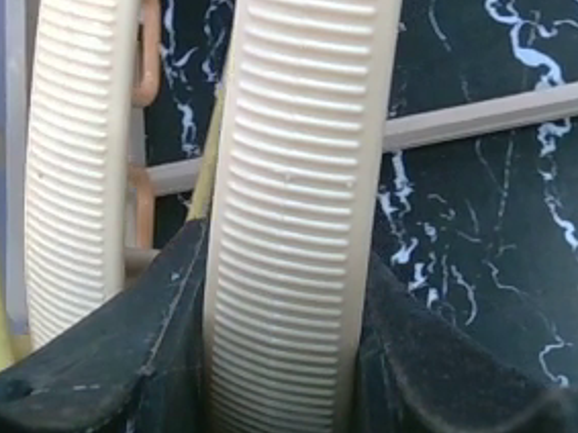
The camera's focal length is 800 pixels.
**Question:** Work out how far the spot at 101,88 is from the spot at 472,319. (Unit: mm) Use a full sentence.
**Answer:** The 3D distance between the spot at 101,88 and the spot at 472,319 comes to 479 mm.

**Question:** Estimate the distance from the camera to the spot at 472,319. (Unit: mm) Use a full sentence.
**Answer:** By my estimate, the spot at 472,319 is 554 mm from the camera.

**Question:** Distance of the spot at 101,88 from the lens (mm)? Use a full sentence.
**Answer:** The estimated depth of the spot at 101,88 from the camera is 108 mm.

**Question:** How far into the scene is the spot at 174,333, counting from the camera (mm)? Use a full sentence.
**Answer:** The spot at 174,333 sits 91 mm from the camera.

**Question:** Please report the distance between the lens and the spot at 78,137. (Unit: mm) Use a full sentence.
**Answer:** Looking through the camera, the spot at 78,137 is about 111 mm away.

